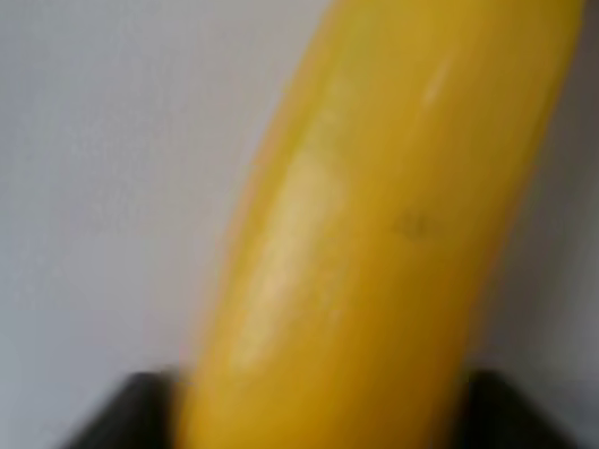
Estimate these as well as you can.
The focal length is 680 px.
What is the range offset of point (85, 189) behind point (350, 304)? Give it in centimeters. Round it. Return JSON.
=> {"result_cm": 3}
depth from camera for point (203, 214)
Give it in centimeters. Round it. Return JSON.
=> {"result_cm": 11}
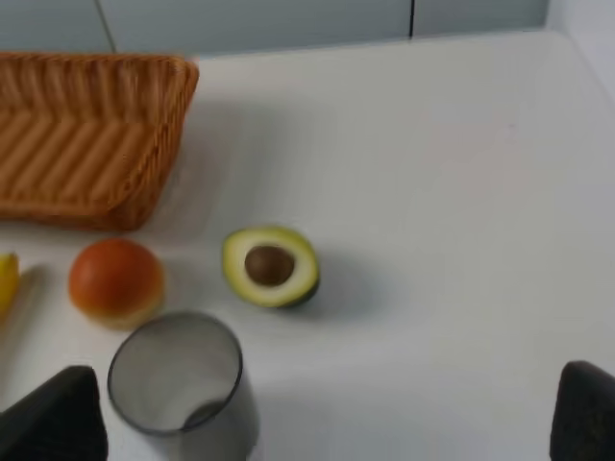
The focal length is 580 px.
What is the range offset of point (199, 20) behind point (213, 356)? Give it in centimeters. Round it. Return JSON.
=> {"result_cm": 46}
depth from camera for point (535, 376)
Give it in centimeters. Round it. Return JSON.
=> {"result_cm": 38}
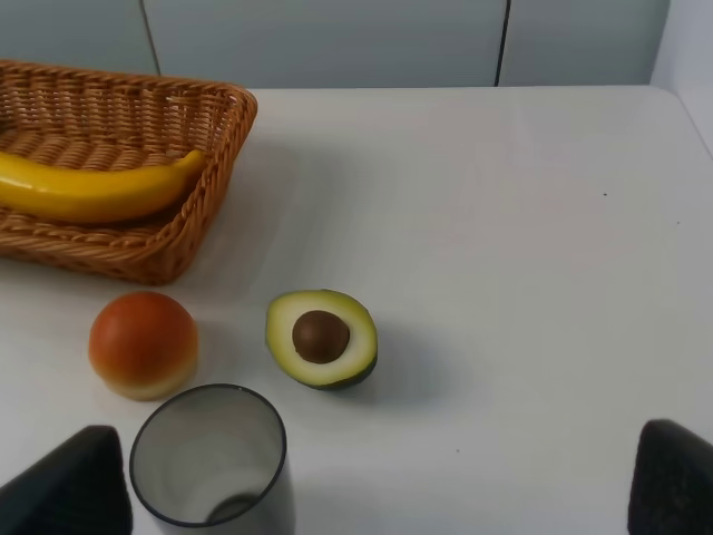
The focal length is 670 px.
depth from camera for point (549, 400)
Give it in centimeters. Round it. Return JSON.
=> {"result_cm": 43}
